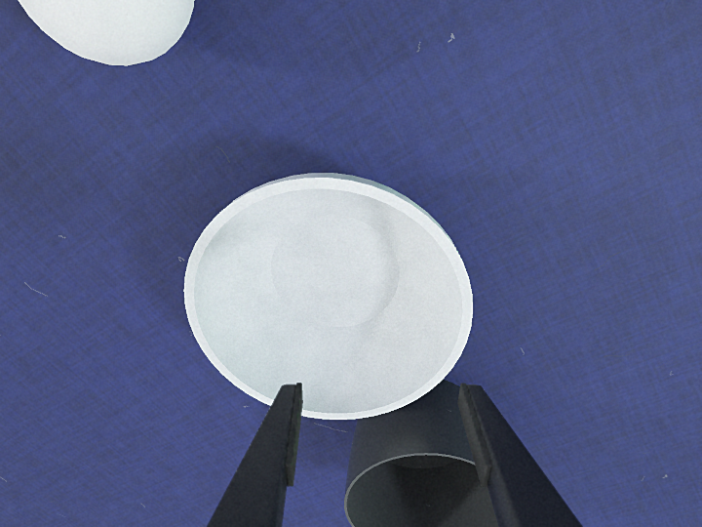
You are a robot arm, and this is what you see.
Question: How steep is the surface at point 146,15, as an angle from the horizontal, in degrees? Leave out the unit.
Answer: 51

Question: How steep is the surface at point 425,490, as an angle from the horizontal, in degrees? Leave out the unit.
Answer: 83

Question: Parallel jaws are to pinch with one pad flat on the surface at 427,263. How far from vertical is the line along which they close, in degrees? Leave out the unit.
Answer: 44

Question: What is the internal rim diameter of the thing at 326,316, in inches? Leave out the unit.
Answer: 4.5

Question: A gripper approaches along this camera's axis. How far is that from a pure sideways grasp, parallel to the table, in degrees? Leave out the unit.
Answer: 61

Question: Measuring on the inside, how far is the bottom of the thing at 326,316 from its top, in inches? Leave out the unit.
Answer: 1.4

